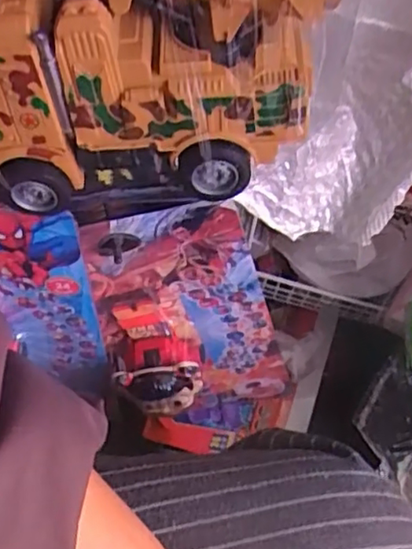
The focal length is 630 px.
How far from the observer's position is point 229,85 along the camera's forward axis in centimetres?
23.2

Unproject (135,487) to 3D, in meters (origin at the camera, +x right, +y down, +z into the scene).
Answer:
(-0.037, 0.112, 0.321)

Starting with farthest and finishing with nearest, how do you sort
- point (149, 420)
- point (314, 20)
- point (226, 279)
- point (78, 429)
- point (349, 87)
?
1. point (149, 420)
2. point (226, 279)
3. point (349, 87)
4. point (78, 429)
5. point (314, 20)

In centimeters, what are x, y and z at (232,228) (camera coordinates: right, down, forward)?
(1.4, -2.5, 35.1)

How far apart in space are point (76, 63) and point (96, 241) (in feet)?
0.448

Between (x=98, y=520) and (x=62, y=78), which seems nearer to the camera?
(x=62, y=78)

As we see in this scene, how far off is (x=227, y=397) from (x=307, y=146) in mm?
282

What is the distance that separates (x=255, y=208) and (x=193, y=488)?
0.157m

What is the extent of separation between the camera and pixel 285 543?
11.62 inches

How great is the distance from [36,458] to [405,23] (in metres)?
0.247

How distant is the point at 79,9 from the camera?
215 mm

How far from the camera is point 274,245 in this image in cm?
53.8

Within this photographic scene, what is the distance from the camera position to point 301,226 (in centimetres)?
36.5

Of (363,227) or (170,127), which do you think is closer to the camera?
(170,127)

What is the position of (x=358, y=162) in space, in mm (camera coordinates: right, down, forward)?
(82, -60, 351)

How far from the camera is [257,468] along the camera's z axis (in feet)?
1.067

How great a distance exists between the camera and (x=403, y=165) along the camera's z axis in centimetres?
33.6

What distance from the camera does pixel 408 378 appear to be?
493 mm

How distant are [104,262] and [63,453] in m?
0.145

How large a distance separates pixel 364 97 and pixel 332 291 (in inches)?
8.97

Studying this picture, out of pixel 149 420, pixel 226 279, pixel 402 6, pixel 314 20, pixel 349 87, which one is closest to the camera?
pixel 314 20

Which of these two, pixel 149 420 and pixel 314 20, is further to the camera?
pixel 149 420

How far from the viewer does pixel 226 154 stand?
0.249 meters
